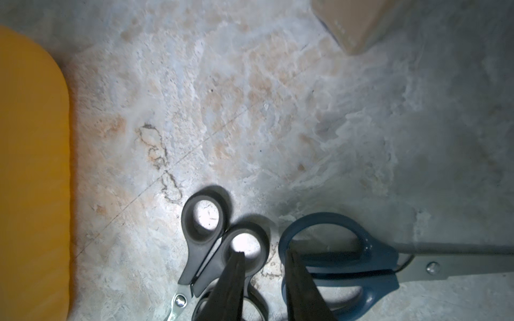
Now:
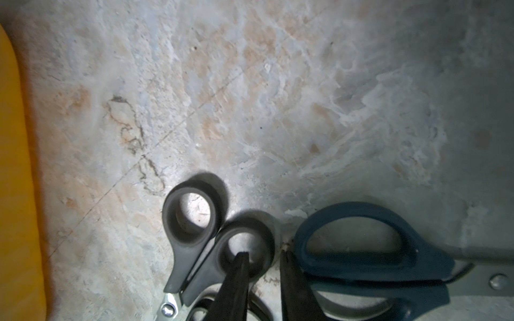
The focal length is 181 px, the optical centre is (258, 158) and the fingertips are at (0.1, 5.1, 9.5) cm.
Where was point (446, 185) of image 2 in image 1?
[400, 196]
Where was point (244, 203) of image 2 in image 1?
[246, 209]
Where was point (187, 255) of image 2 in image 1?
[199, 251]
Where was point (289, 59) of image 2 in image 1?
[282, 101]
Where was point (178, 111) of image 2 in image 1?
[196, 137]
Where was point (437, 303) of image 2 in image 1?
[390, 289]
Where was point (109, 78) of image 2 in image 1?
[142, 110]
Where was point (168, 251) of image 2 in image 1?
[182, 250]
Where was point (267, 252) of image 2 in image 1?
[263, 250]
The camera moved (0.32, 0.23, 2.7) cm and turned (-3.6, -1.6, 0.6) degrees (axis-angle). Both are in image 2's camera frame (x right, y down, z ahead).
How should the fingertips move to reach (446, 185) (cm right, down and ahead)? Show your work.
Match in image 1: (400, 196)
Lens distortion: small
With the camera's turn undone = (400, 196) rotated by (3.6, 1.6, -0.6) degrees = (407, 183)
Shift in x = 407 − 446 = -39 px
Pixels from centre = 407 − 258 = 149 px
Depth = (focal length × move right − pixels from centre × move ahead) / shift = (181 × 0.32 − 149 × 2.7) / (-39) = (57.92 − 402.3) / (-39) = -344.38 / (-39) = 8.8 cm
Right of the camera = (x − centre x) × depth / focal length = (446 − 258) × 8.8 / 181 = 9.1 cm
Down from the camera = (y − centre y) × depth / focal length = (185 − 158) × 8.8 / 181 = 1.3 cm
Offset = (right, down, depth) − fingertips = (9.1, 1.3, 8.8) − (0.1, 5.1, 9.5) = (9.0, -3.8, -0.7) cm
Between the fingers? no
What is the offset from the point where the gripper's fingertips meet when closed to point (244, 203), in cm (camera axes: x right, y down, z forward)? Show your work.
Match in image 1: (246, 209)
Lens distortion: small
With the camera's turn undone = (246, 209) rotated by (3.6, 1.6, -0.6) degrees = (252, 197)
Shift in x = 252 − 244 = 8 px, too small to triangulate
Estimated depth ≈ 9.8 cm
Right of the camera ≈ -0.8 cm
Down from the camera ≈ 2.3 cm
Offset = (right, down, depth) − fingertips = (-0.8, 2.3, 9.8) − (0.1, 5.1, 9.5) = (-0.9, -2.8, 0.3) cm
Between the fingers? no
